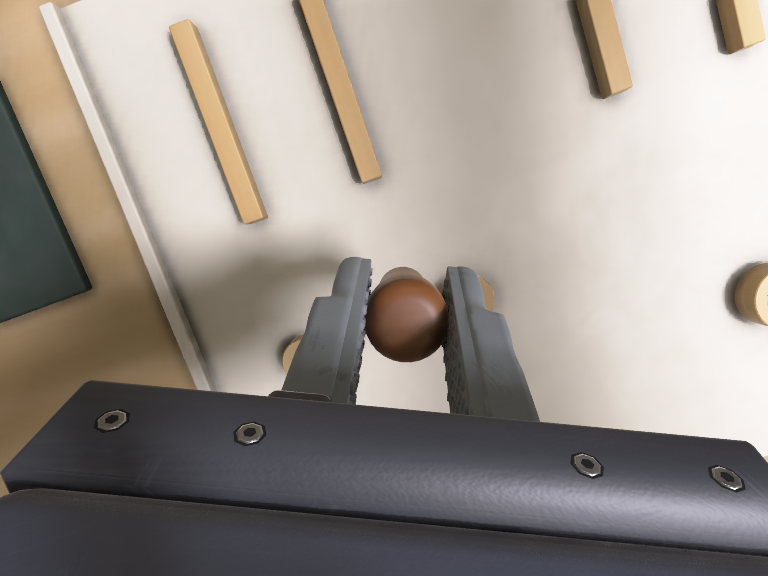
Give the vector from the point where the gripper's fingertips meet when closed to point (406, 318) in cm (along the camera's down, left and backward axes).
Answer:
(0.9, 0.1, 2.8)

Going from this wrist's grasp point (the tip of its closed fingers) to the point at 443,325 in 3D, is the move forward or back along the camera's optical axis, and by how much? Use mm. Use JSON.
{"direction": "back", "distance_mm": 27}

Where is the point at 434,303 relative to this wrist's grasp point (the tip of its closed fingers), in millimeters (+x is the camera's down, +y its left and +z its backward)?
(5, -7, 28)

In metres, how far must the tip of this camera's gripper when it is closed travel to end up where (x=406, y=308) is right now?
0.03

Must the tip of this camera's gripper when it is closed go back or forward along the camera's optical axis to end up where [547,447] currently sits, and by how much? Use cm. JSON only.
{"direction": "back", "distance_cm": 9.2}

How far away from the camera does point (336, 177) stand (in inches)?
10.52

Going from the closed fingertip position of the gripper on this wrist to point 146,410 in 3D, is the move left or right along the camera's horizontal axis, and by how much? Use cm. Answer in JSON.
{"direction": "left", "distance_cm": 4.5}

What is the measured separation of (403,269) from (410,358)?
0.06m

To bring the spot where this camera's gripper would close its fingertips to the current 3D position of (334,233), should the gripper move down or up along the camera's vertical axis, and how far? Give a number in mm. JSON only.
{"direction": "up", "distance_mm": 31}

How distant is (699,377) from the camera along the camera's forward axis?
0.28 meters

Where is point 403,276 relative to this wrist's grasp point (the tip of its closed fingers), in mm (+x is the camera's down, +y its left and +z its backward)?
(-3, 2, 20)

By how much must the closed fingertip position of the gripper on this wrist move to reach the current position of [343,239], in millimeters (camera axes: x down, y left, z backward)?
(-28, 32, -108)

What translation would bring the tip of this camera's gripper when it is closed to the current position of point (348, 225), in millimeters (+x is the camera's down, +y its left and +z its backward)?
(-36, 29, -107)

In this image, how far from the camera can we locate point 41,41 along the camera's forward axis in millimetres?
268

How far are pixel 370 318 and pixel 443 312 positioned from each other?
22mm

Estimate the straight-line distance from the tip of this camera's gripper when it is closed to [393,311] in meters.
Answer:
0.03

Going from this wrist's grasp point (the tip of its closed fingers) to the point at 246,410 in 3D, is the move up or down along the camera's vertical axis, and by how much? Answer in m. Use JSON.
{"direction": "down", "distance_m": 0.020}

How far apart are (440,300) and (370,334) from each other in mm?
23

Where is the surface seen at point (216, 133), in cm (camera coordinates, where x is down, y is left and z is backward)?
(-8.4, 9.1, -25.3)

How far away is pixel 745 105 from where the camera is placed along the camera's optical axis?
257 mm
